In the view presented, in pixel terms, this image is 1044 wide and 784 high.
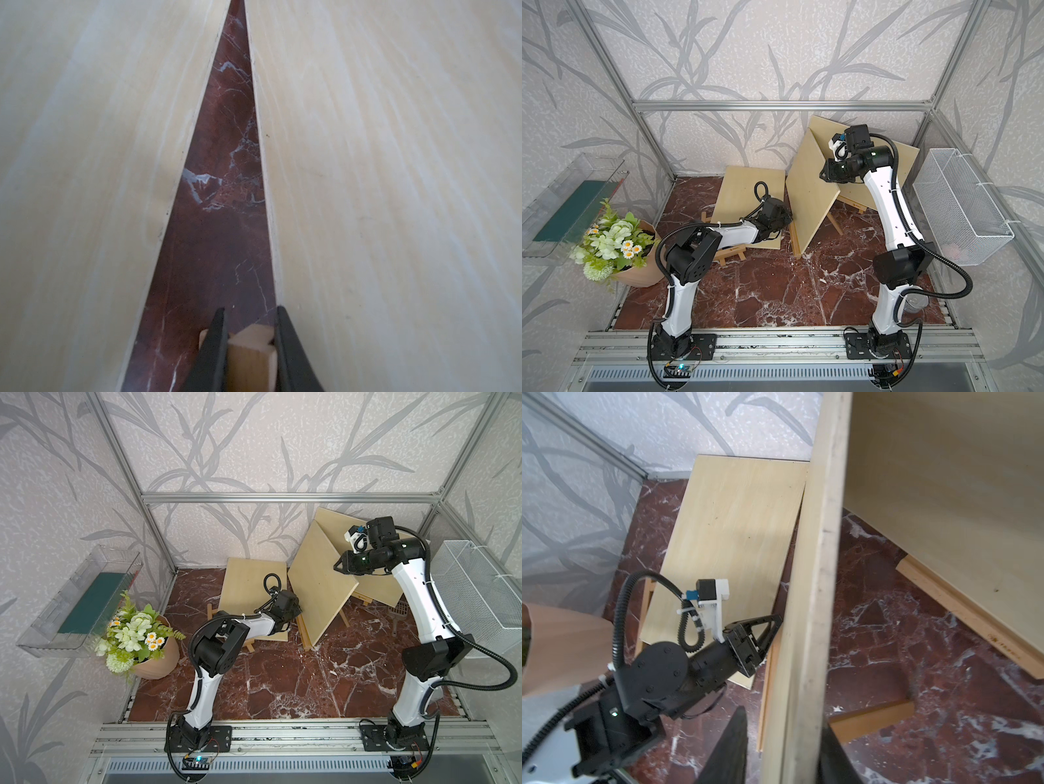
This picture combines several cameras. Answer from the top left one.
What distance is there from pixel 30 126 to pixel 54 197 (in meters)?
0.024

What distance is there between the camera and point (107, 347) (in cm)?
8.7

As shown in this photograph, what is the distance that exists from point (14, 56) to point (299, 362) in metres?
0.133

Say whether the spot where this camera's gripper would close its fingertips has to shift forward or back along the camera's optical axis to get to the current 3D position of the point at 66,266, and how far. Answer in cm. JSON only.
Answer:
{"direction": "back", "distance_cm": 1.8}

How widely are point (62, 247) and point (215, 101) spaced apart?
0.383 feet

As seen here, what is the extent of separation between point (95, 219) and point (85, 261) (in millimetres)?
16

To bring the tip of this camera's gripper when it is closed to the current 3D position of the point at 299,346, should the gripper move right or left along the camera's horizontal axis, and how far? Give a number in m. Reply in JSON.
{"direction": "right", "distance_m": 0.017}

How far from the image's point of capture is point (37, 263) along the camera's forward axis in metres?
0.071

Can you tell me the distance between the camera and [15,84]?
0.070 metres

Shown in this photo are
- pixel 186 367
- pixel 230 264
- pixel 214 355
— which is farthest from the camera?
pixel 230 264

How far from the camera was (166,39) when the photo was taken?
0.119 m

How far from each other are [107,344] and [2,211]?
6.0cm

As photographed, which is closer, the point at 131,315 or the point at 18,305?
the point at 18,305

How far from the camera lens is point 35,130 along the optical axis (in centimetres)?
7.3

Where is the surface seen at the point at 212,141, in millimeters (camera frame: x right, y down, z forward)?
(-33, -34, 146)

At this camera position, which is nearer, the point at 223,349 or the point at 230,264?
the point at 223,349

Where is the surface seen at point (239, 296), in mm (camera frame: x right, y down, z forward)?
(-15, 62, 145)

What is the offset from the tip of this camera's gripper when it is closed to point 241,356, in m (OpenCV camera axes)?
(-0.002, 0.003, -0.017)

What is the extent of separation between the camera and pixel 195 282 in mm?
125

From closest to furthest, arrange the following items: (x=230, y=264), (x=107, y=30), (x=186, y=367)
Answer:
(x=107, y=30), (x=186, y=367), (x=230, y=264)

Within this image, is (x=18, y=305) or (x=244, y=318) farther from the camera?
(x=244, y=318)

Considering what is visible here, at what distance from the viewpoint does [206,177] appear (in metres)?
0.139

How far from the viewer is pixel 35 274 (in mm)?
71

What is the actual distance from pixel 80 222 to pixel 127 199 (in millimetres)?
20

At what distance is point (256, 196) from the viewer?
6.55 inches

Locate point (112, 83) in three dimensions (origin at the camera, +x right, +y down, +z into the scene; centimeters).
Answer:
(-6.7, -4.7, 9.5)

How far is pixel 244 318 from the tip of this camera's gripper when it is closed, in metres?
0.057
